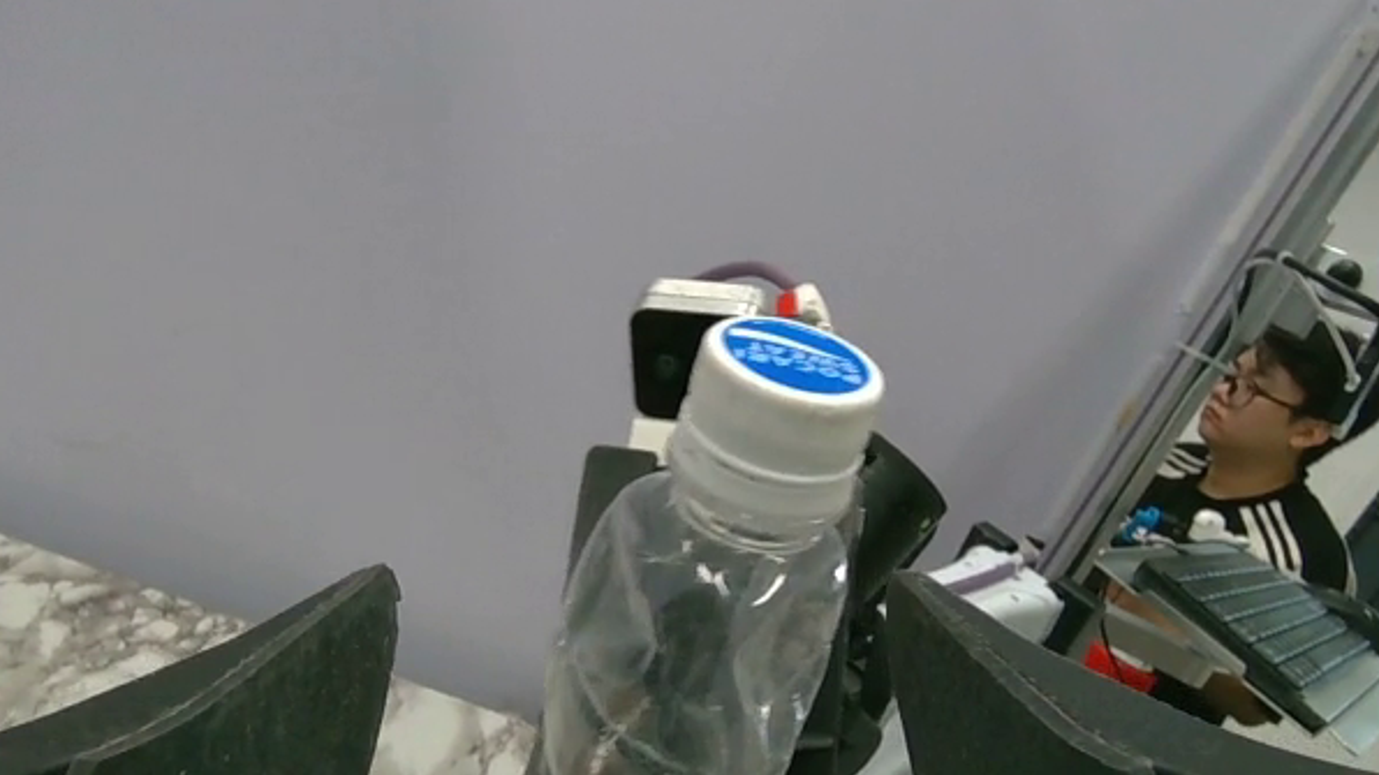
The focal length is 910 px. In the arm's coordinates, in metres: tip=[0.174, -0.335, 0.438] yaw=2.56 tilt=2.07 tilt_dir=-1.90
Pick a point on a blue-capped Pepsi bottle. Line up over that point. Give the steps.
Blue-capped Pepsi bottle: pixel (706, 591)
Going straight down, the gripper lands at: (639, 591)
Gap right in the image ≈ 0.011 m
Gap up in the image ≈ 0.003 m
Image right, in the arm's axes = (cos(yaw), sin(yaw)) = (cos(2.56), sin(2.56)) = (-0.836, 0.549)
Image up, in the arm's axes = (-sin(yaw), cos(yaw)) = (-0.549, -0.836)
Move = gap right · image right + gap up · image up = 0.011 · (-0.836, 0.549) + 0.003 · (-0.549, -0.836) = (-0.011, 0.004) m
New position = tip + move = (0.174, -0.335) + (-0.011, 0.004) = (0.163, -0.331) m
Length of the move = √((-0.011)² + 0.004²) = 0.012 m
Lined up before the move (within 0.02 m)? 0.012 < 0.02, so yes
